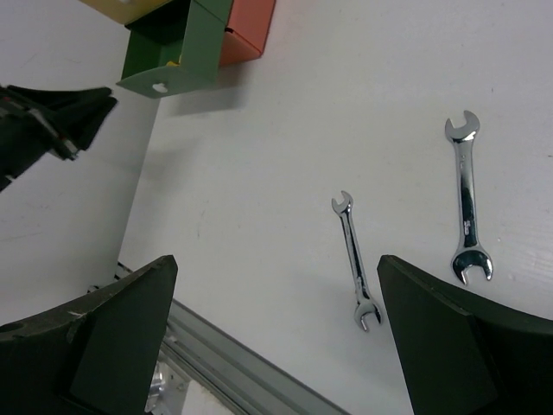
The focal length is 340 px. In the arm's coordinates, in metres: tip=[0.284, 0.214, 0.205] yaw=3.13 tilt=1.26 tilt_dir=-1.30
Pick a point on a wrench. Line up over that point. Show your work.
Wrench: pixel (469, 255)
Going straight down, the gripper lands at: (437, 288)
Gap right in the picture ≈ 0.032 m
Gap up in the picture ≈ 0.025 m
Picture right, in the arm's axes = (cos(yaw), sin(yaw)) = (cos(3.13), sin(3.13)) = (-1.000, 0.012)
Picture up, in the arm's axes = (-sin(yaw), cos(yaw)) = (-0.012, -1.000)
Move = gap right × picture right + gap up × picture up = 0.032 × (-1.000, 0.012) + 0.025 × (-0.012, -1.000) = (-0.032, -0.025) m
Target = tip + move = (0.284, 0.214) + (-0.032, -0.025) = (0.252, 0.189) m
Distance to move = √((-0.032)² + (-0.025)²) = 0.041 m
Lined up already (within 0.02 m)? 0.041 ≥ 0.02, so no
